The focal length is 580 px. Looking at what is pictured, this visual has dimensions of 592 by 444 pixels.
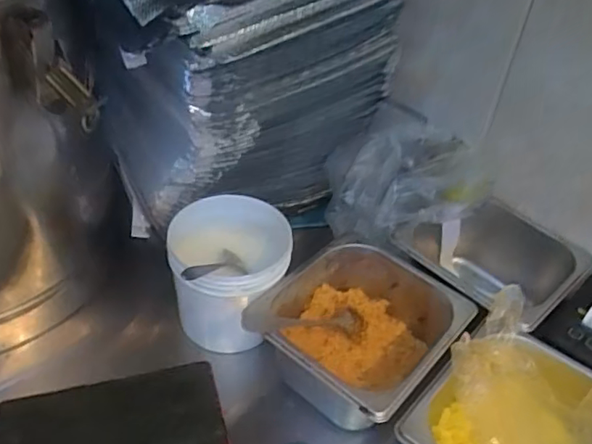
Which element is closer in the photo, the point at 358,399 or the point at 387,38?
the point at 358,399

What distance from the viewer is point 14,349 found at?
0.600 metres

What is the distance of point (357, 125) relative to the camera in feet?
2.350

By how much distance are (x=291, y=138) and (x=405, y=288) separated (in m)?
0.211

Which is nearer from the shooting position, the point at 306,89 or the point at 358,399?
the point at 358,399

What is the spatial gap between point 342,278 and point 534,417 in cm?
23.2

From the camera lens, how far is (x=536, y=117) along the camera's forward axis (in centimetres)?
65.4

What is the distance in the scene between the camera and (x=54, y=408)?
1.715ft

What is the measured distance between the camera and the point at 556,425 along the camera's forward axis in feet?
1.641

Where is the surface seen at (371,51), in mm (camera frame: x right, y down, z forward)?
(89, -200, 682)

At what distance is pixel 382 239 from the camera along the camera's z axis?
2.167 feet

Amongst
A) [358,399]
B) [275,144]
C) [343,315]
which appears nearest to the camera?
[358,399]

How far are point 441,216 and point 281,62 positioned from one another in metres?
0.241

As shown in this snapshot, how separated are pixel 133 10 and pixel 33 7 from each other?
8.4 cm

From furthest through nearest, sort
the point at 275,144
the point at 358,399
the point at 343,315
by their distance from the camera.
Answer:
the point at 275,144, the point at 343,315, the point at 358,399

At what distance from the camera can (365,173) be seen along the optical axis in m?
0.681

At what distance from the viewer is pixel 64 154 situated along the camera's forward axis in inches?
25.31

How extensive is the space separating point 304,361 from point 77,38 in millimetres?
416

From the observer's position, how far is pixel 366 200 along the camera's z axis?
0.701 metres

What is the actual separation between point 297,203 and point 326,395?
27.0 cm

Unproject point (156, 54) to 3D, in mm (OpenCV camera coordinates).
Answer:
(-136, -163, 567)

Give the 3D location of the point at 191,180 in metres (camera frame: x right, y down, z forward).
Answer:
(-0.110, -0.044, 0.618)

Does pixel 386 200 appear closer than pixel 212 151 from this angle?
No
